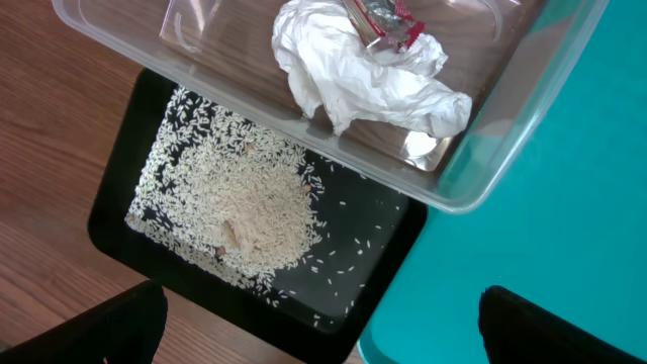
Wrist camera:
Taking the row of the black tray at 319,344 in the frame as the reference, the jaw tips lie above it.
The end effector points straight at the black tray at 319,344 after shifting 0.5 cm left and 21.1 cm down.
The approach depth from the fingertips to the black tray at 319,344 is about 14.8 cm.
